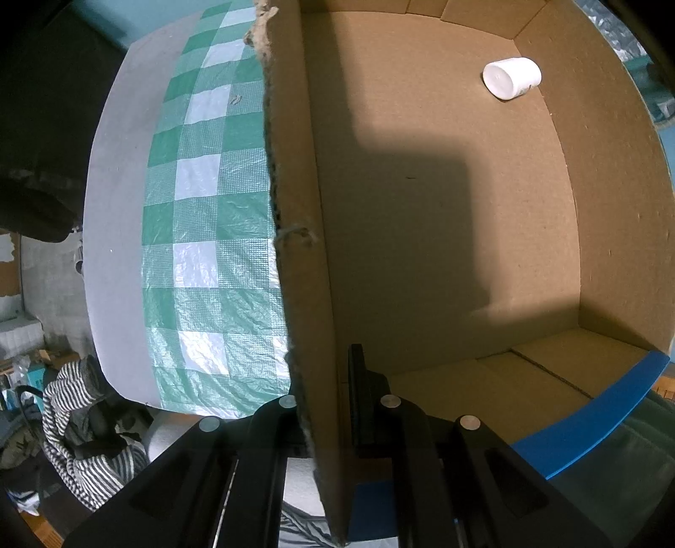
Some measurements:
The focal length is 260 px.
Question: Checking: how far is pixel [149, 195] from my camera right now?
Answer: 0.169 m

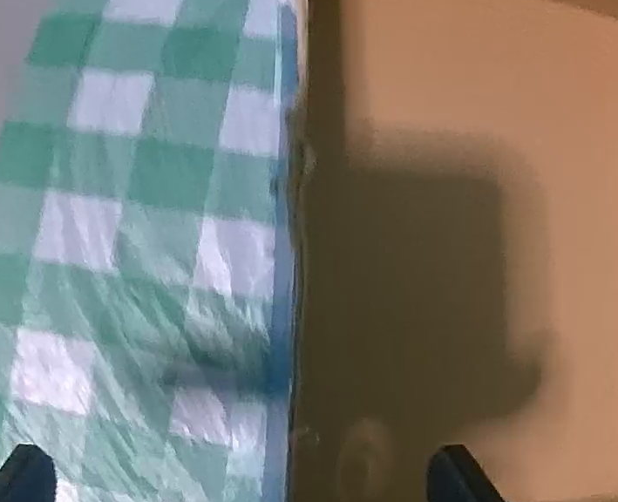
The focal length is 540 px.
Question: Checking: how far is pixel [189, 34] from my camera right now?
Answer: 0.234 m

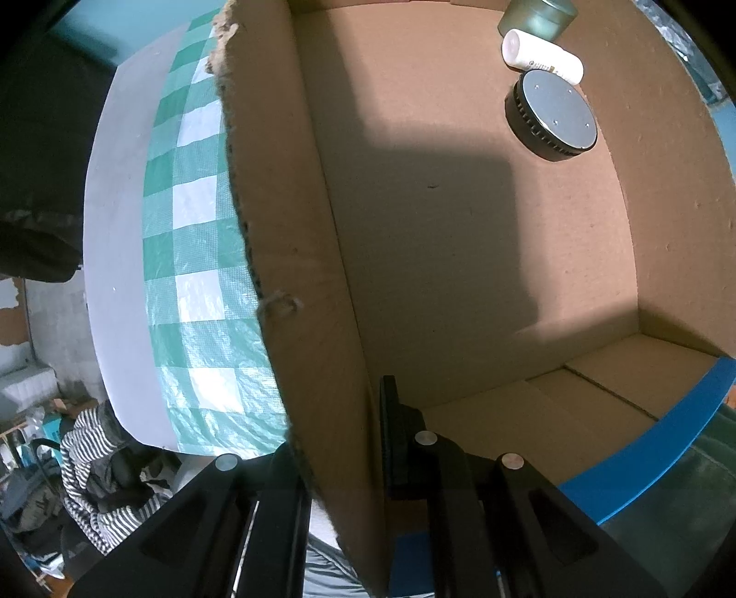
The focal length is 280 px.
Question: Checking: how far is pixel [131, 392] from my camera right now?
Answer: 0.186 m

